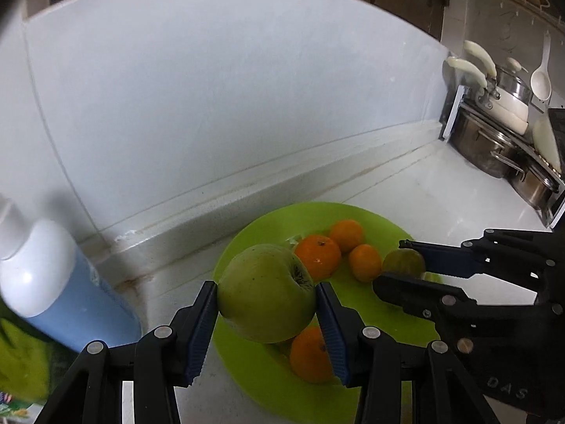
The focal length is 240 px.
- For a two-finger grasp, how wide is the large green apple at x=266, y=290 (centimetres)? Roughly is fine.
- About 4 cm
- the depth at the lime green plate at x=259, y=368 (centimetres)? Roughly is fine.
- About 15 cm
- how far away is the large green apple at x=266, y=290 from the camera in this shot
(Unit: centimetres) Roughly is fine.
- About 10 cm
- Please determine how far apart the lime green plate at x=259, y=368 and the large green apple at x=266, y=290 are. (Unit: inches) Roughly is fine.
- About 4 in
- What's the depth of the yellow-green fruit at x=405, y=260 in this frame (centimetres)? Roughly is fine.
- About 12 cm
